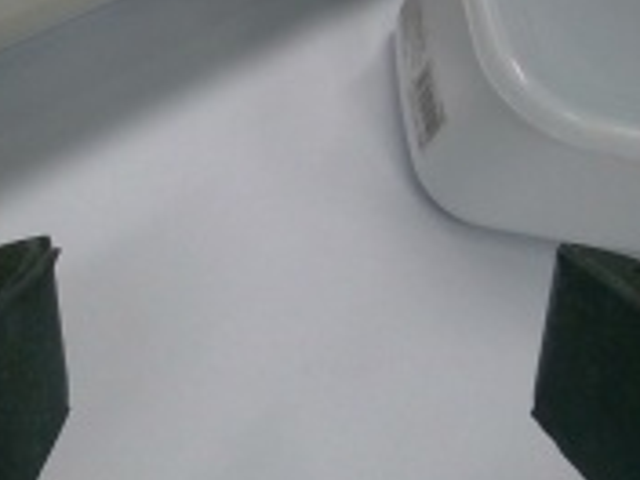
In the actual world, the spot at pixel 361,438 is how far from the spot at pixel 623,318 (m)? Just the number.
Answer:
0.133
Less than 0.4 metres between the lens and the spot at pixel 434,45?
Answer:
Yes.
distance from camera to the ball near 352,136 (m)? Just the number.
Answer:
No ball visible.
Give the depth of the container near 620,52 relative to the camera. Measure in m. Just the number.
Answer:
0.240
